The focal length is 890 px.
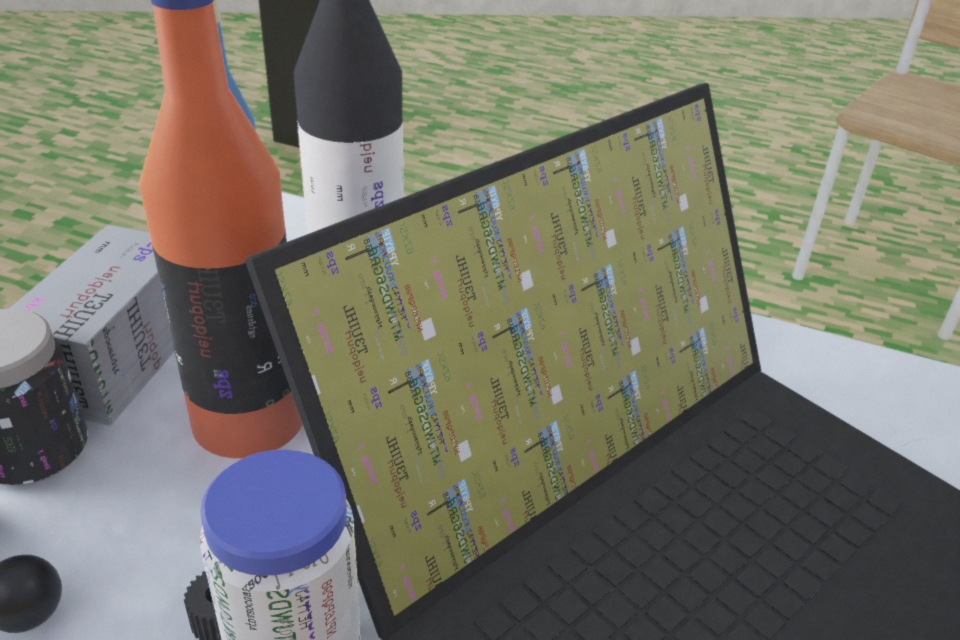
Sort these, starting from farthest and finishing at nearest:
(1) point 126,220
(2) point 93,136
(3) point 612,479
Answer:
(2) point 93,136
(1) point 126,220
(3) point 612,479

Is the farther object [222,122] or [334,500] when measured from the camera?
[222,122]

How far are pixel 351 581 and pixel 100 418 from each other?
0.27m

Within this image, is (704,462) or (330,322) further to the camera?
(704,462)

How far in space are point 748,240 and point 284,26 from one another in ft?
4.85

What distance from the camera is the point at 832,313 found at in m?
2.24

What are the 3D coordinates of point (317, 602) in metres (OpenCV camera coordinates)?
(-0.071, 0.124, 0.389)

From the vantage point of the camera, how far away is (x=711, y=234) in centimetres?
60.9

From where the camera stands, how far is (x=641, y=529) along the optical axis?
0.53m

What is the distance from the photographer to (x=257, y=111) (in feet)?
9.96

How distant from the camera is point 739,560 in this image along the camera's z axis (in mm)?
516

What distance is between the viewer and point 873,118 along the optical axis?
81.92 inches

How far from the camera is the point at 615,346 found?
557 mm

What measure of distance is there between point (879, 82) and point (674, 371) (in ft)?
6.55

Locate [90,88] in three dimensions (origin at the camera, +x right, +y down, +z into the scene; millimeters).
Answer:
(-1374, -817, 3124)

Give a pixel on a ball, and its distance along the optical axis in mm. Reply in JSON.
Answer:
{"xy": [27, 592], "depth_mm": 454}

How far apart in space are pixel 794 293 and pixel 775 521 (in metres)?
1.88

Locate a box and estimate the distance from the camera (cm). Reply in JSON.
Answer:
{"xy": [106, 319], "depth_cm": 57.4}

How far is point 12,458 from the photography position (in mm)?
533
